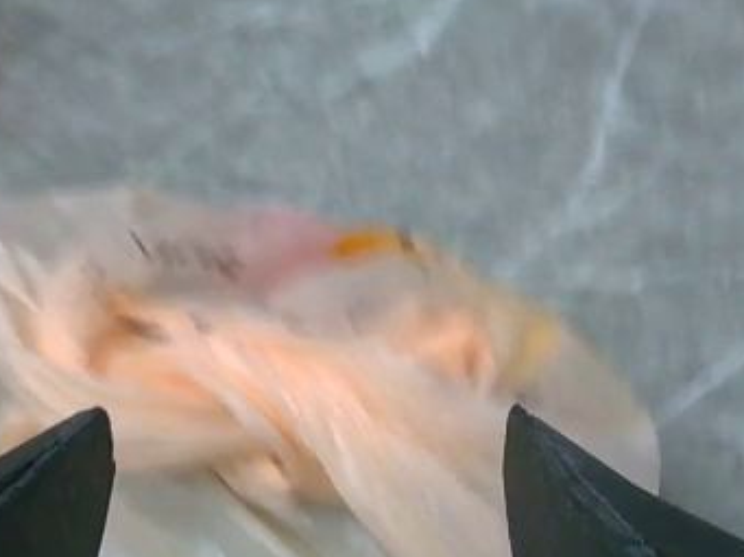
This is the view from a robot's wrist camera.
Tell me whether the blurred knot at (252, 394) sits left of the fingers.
yep
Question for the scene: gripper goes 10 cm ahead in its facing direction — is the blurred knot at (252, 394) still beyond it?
nope
